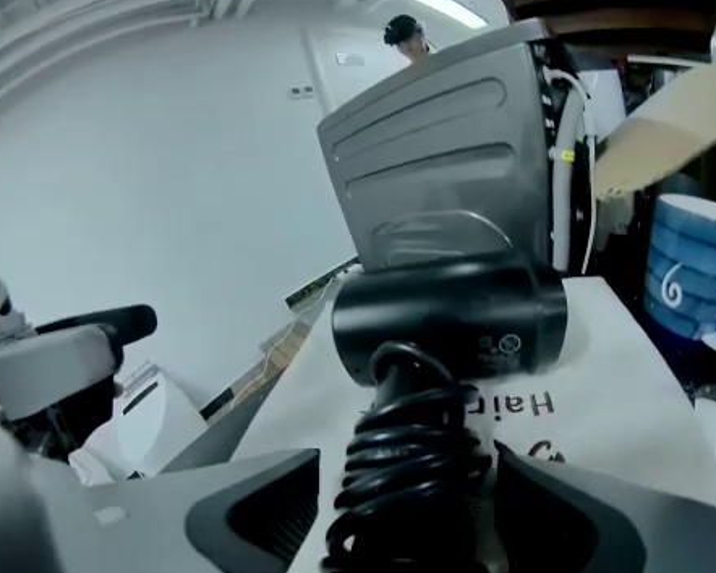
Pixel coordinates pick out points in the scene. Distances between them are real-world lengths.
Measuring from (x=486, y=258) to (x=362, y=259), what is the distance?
0.59 meters

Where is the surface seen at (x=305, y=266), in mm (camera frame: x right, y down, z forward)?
(-416, -163, 1981)

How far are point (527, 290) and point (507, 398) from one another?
0.06 meters

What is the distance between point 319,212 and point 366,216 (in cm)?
149.7

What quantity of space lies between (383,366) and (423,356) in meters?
0.02

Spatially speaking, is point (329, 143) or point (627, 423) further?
point (329, 143)

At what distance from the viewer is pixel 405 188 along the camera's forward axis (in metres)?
0.47

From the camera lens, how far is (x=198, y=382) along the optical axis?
61.08 inches

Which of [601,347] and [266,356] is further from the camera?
[266,356]

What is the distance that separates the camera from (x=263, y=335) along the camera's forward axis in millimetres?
1831

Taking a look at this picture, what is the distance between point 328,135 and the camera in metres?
0.56

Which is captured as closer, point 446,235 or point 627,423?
point 627,423

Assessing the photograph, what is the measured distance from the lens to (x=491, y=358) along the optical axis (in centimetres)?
10.4

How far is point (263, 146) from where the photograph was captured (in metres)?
1.66

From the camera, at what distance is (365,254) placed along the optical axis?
67.9 centimetres

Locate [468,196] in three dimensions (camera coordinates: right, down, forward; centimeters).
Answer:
(17.5, -15.4, 37.2)

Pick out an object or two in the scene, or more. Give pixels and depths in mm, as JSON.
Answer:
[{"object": "bag", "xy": [622, 411], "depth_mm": 60}]

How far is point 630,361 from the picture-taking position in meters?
0.08
